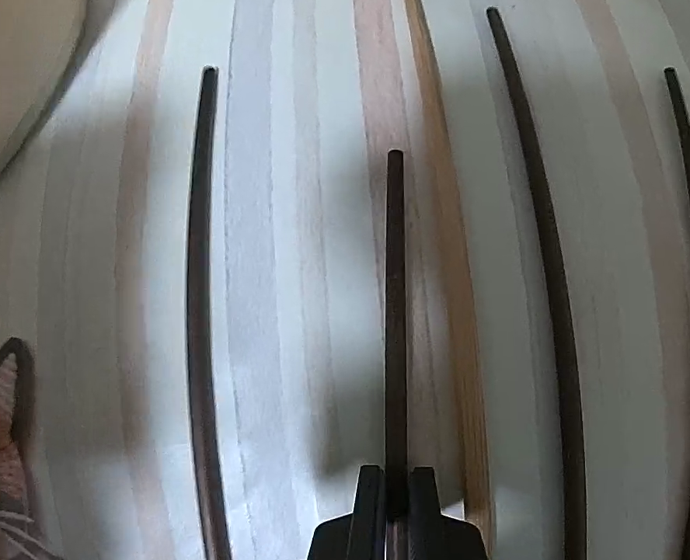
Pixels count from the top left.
How far would I have to move to get from pixel (364, 426) to the dark chopstick at (397, 297) in a straight line? (Unit: centimetres) No need to be exact. Say it as you would aloud.
four centimetres
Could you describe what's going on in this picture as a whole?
Several slender sticks are spread out, roughly lengthwise, on a pale surface with soft pink and grey stripes. A black gripper reaches in from the bottom edge, with a dark stick lined up between its jaws. Parts of other objects peek in at the left edge.
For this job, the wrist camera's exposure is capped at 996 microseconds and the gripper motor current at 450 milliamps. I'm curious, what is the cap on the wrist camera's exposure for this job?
The wrist camera's exposure is capped at 996 microseconds.
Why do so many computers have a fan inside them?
A fan moves air over the hot parts to keep them from overheating.
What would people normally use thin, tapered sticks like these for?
Picking up food, as chopsticks
